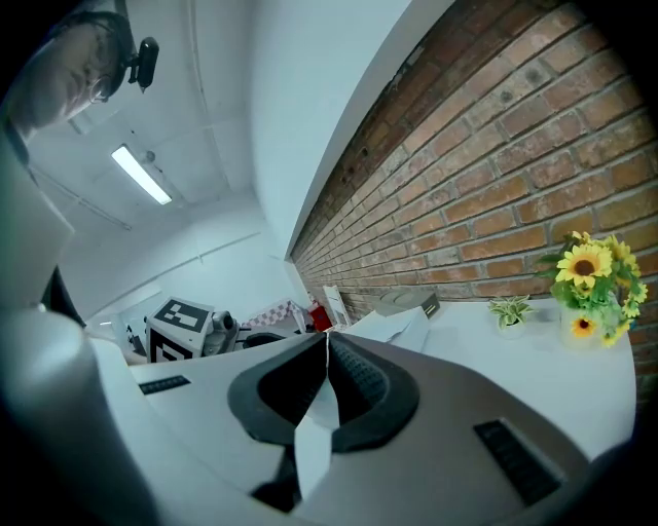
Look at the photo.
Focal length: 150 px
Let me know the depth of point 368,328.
56.9 cm.
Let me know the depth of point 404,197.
46.9 cm.
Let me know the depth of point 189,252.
233.5 cm.
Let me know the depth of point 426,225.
44.3 cm.
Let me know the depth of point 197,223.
244.8 cm.
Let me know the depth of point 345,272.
108.6 cm.
